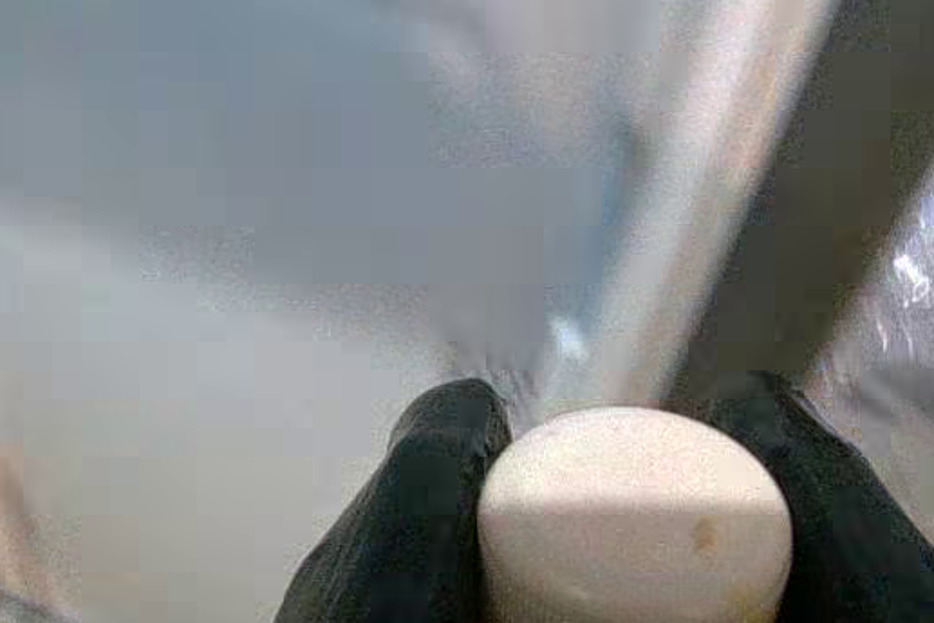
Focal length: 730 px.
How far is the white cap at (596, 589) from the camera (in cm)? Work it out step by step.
Real size ≈ 2.6 cm
Edge pixels: (486, 589), (783, 589)
Apparent size = 783 − 486 = 297 px
Distance from the camera = focal length × real size ÷ apparent size = 730 × 2.6 ÷ 297 = 6.4 cm
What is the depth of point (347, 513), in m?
0.068
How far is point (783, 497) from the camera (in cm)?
6.9
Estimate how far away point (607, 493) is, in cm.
6.7
